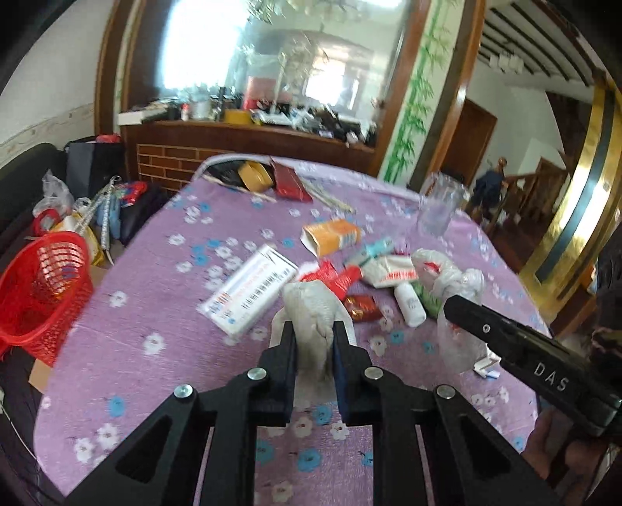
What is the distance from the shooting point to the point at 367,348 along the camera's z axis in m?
0.259

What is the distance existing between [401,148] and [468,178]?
4.305 meters

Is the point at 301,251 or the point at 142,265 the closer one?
the point at 142,265

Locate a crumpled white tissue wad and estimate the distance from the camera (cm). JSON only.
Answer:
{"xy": [309, 308], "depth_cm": 11.8}

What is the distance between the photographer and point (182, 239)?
0.330 meters

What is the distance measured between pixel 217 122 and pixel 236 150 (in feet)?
0.483

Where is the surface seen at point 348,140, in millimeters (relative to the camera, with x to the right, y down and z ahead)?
(138, -451, 750)

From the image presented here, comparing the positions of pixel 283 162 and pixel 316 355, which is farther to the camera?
pixel 283 162

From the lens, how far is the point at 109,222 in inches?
25.44

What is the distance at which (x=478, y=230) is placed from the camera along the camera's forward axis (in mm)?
649

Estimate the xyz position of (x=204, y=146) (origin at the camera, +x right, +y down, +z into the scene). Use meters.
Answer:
(-0.417, -0.483, 0.792)

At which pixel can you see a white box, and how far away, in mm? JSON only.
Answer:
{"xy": [253, 288], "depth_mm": 257}

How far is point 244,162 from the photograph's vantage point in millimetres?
519

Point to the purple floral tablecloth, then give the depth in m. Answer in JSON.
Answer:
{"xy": [163, 311], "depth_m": 0.232}

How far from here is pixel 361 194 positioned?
2.081 feet

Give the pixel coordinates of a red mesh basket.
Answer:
(43, 288)

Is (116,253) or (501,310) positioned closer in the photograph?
(501,310)

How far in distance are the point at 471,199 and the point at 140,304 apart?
3464mm

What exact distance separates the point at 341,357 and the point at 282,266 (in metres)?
0.194

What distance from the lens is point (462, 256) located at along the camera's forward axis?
510mm

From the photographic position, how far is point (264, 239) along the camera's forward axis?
0.376 metres

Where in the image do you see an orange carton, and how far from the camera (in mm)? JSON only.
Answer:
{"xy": [331, 236], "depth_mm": 384}
